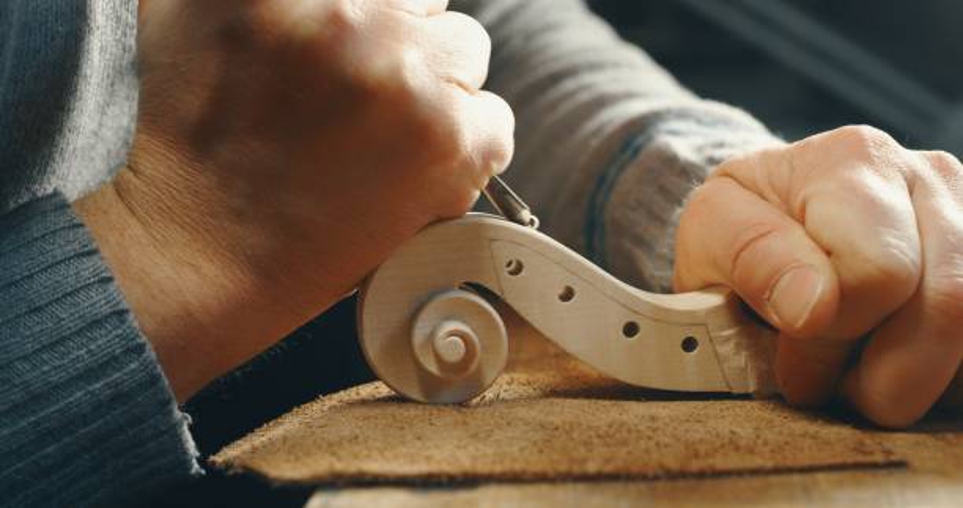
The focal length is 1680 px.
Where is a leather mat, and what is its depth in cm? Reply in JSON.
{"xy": [546, 433], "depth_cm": 42.4}
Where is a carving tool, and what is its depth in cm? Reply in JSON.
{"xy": [509, 203], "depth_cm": 48.5}
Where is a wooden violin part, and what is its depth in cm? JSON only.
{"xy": [556, 299], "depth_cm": 47.5}
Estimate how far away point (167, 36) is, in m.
0.468
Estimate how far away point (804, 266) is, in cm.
44.6
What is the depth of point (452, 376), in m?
0.460
